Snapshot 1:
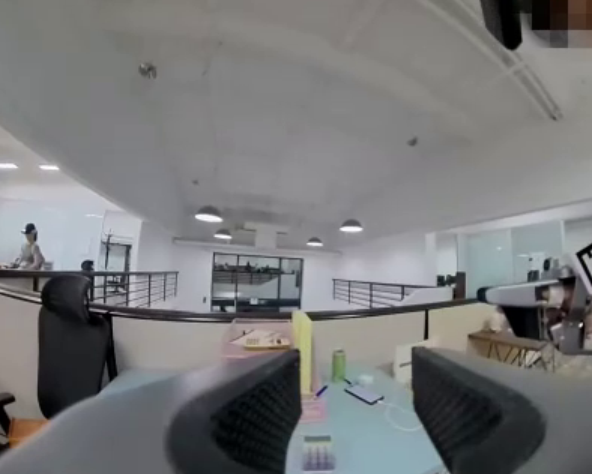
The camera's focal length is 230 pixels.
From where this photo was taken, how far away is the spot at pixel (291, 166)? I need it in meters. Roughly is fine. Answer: 4.8 meters
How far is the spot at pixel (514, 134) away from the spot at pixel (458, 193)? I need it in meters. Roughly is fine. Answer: 1.4 meters
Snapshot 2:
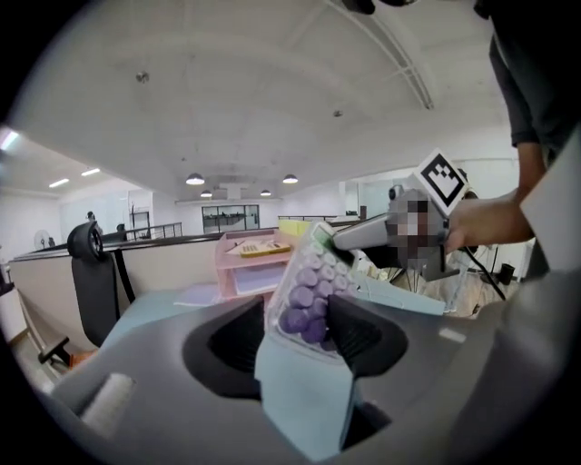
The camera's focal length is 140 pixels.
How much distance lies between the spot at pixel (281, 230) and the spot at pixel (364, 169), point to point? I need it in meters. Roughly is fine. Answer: 3.9 meters
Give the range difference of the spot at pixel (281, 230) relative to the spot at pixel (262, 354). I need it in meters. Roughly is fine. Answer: 0.3 meters
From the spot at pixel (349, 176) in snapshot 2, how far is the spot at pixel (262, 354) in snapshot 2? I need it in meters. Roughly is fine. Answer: 4.4 meters
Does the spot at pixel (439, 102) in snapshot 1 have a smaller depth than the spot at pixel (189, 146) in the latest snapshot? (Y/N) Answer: Y
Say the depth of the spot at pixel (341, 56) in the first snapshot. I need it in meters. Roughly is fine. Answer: 2.2 meters
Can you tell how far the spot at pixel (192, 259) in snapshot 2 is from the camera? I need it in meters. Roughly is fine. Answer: 0.6 meters
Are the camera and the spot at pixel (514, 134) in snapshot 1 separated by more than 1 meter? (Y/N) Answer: Y
